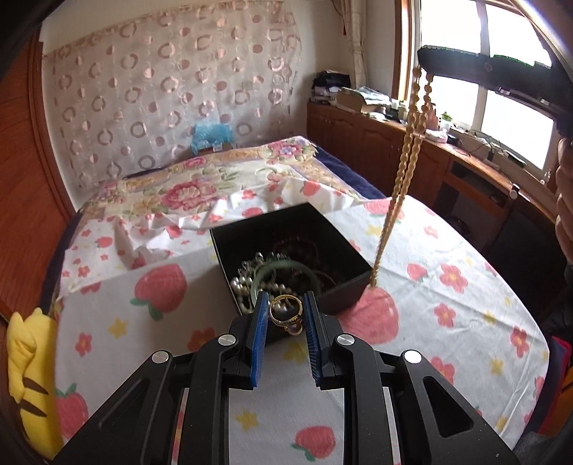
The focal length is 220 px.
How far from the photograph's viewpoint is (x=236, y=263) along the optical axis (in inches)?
10.16

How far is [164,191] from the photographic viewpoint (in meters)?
0.96

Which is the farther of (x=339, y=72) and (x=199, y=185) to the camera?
(x=339, y=72)

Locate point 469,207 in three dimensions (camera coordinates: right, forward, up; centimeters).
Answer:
(134.3, 118.6, 26.6)

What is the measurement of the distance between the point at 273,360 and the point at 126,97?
201.3cm

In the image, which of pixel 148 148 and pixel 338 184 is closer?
pixel 338 184

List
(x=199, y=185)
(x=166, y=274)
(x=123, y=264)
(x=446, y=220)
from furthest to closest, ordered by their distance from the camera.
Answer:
1. (x=446, y=220)
2. (x=199, y=185)
3. (x=123, y=264)
4. (x=166, y=274)

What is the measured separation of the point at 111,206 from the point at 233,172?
2.165ft

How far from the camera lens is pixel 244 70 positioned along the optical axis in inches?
56.33

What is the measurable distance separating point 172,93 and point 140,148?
536mm

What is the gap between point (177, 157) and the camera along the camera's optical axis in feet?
5.53

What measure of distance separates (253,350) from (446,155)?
136.2cm

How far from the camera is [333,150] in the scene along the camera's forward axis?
5.980 ft

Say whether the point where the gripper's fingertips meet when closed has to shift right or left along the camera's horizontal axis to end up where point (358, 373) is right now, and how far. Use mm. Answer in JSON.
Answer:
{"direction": "right", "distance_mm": 23}

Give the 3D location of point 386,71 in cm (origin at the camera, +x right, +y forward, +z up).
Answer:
(86.6, 132.1, 149.6)

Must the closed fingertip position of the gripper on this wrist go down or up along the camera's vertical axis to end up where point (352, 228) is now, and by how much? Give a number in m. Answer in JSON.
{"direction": "up", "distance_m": 0.058}

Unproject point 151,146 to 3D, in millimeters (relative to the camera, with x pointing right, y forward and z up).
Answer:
(-1153, 1491, 832)

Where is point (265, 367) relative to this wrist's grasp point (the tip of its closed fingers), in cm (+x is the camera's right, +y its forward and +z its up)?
(-1.9, 4.9, -8.0)

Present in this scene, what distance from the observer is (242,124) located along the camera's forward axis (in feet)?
5.77

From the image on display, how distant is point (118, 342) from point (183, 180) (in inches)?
40.36

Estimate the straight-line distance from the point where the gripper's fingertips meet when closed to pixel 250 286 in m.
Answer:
0.11

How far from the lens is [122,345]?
176mm

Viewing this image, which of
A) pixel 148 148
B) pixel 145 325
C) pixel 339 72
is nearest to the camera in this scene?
pixel 145 325

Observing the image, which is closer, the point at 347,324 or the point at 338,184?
the point at 347,324

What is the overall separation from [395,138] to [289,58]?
1232mm

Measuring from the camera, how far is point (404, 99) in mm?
1412

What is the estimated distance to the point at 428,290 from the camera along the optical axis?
0.784 ft
